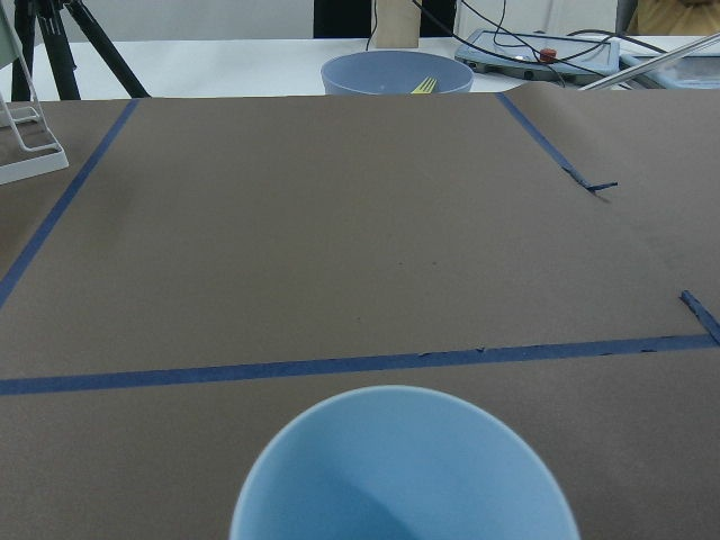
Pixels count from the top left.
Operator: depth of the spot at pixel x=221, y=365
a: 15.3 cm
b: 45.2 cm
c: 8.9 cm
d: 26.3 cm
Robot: d
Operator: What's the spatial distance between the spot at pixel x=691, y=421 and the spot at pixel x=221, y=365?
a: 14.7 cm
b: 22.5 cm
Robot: b
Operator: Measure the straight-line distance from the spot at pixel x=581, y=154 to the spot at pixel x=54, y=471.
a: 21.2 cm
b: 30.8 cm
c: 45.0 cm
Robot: c
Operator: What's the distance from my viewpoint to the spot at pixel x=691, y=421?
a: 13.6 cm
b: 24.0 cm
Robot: b
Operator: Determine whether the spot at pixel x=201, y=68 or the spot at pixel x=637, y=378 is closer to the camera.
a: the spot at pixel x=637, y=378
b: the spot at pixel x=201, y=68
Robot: a
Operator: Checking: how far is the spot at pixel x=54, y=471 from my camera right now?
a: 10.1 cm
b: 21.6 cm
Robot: b
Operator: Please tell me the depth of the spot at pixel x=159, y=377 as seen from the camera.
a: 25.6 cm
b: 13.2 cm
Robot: a
